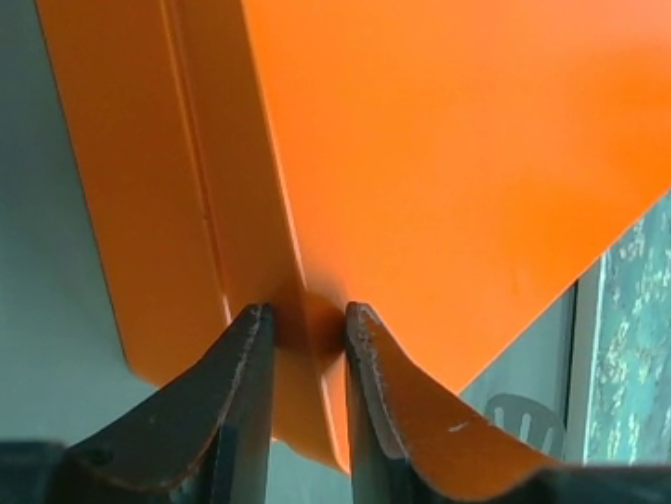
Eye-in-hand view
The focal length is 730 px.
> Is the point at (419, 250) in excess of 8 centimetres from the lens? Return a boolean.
True
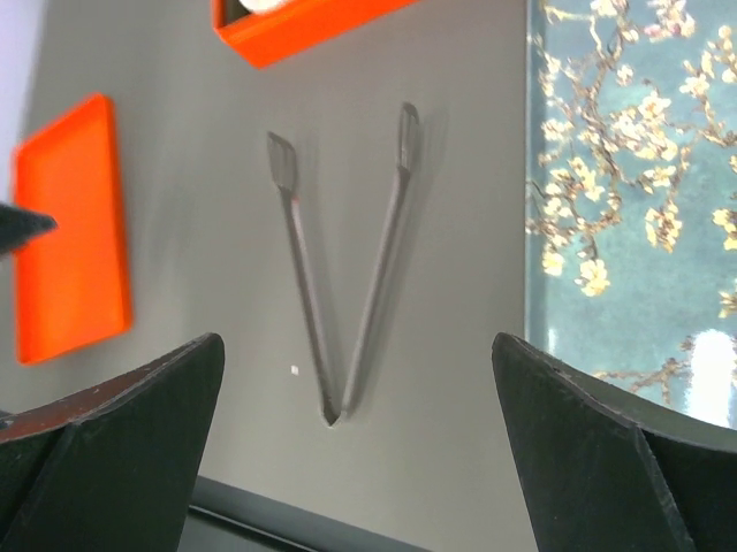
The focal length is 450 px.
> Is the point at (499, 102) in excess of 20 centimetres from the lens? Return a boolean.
True
